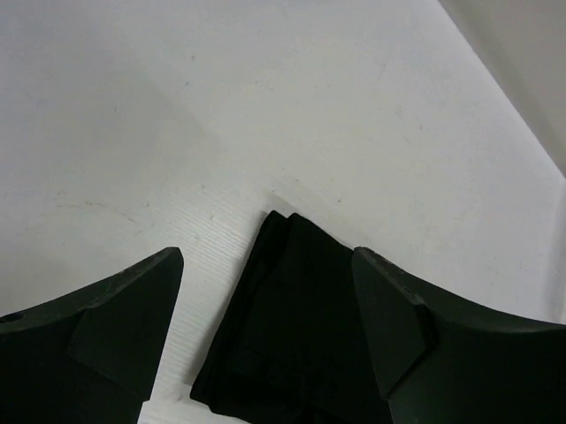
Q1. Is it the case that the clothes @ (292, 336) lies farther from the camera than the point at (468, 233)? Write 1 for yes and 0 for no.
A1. 0

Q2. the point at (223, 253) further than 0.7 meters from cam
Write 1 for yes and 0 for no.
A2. 0

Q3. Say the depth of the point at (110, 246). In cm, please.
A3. 24.4 centimeters.

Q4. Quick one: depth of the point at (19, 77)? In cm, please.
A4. Roughly 22.5 centimeters from the viewpoint.

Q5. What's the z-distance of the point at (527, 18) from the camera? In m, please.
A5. About 0.485 meters.

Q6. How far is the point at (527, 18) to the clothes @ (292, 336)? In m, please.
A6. Somewhere around 0.548 meters.

